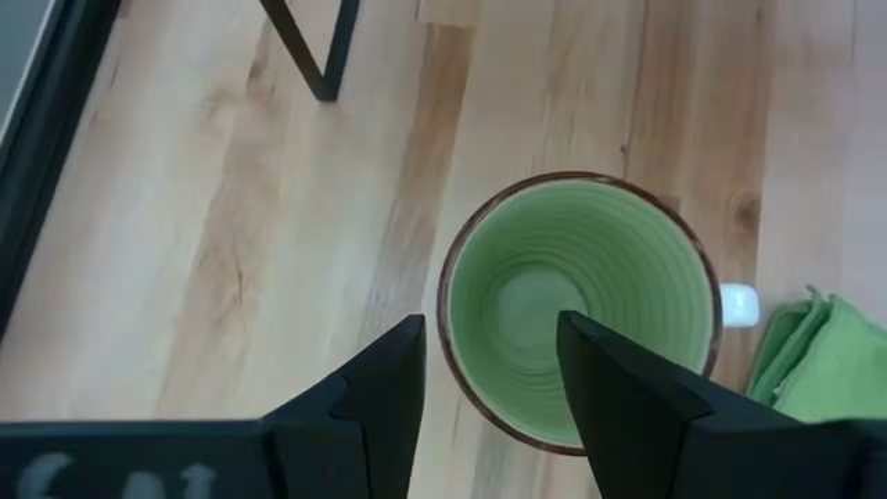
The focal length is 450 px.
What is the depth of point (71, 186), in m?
0.263
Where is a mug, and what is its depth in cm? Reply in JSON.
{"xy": [586, 243], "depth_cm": 20.1}
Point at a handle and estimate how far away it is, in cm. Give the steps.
Pixel: (740, 305)
Endpoints: (738, 283), (742, 326)
Size in the image = sqrt((742 - 738)^2 + (326 - 283)^2) = 43 px
Physical size: about 2.2 cm
Distance = focal length * physical size / size in the image = 450 * 2.2 / 43 = 23.0 cm
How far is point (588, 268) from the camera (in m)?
0.219
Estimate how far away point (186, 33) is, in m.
0.281
